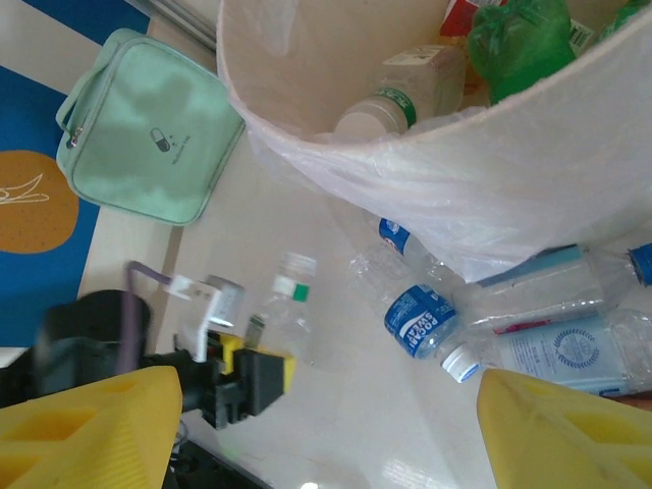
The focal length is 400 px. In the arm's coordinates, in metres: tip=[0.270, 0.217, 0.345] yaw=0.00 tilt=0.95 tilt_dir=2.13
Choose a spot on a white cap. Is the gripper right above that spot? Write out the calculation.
White cap: pixel (460, 364)
Spot straight below the gripper: (554, 372)
Gap right in the image ~ -0.066 m
Gap up in the image ~ 0.008 m
Image right, in the arm's axes = (cos(yaw), sin(yaw)) = (cos(0.00), sin(0.00)) = (1.000, 0.000)
Image up, in the arm's axes = (-sin(yaw), cos(yaw)) = (0.000, 1.000)
Move = gap right * image right + gap up * image up = -0.066 * (1.000, 0.000) + 0.008 * (0.000, 1.000) = (-0.066, 0.008) m
Goal = tip + move = (0.270, 0.217) + (-0.066, 0.008) = (0.204, 0.225) m
Distance to move = sqrt((-0.066)**2 + 0.008**2) = 0.066 m
Lined up (within 0.02 m)? 0.066 >= 0.02, so no
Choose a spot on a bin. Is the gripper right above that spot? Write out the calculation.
Bin: pixel (533, 173)
Spot straight below the gripper: (554, 372)
Gap right in the image ~ 0.041 m, ignoring height (the point only appears left of the landing spot because of the viewpoint)
Gap up in the image ~ 0.069 m
Image right, in the arm's axes = (cos(yaw), sin(yaw)) = (cos(0.00), sin(0.00)) = (1.000, 0.000)
Image up, in the arm's axes = (-sin(yaw), cos(yaw)) = (0.000, 1.000)
Move = gap right * image right + gap up * image up = 0.041 * (1.000, 0.000) + 0.069 * (0.000, 1.000) = (0.041, 0.069) m
Goal = tip + move = (0.270, 0.217) + (0.041, 0.069) = (0.311, 0.286) m
Distance to move = sqrt(0.041**2 + 0.069**2) = 0.080 m
Lined up (within 0.02 m)? 0.080 >= 0.02, so no
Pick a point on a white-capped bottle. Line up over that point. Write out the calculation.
White-capped bottle: pixel (418, 84)
Spot straight below the gripper: (554, 372)
Gap right in the image ~ -0.028 m
Gap up in the image ~ 0.190 m
Image right, in the arm's axes = (cos(yaw), sin(yaw)) = (cos(0.00), sin(0.00)) = (1.000, 0.000)
Image up, in the arm's axes = (-sin(yaw), cos(yaw)) = (0.000, 1.000)
Move = gap right * image right + gap up * image up = -0.028 * (1.000, 0.000) + 0.190 * (0.000, 1.000) = (-0.028, 0.190) m
Goal = tip + move = (0.270, 0.217) + (-0.028, 0.190) = (0.242, 0.407) m
Distance to move = sqrt((-0.028)**2 + 0.190**2) = 0.192 m
Lined up before moving (within 0.02 m)? 0.192 >= 0.02, so no
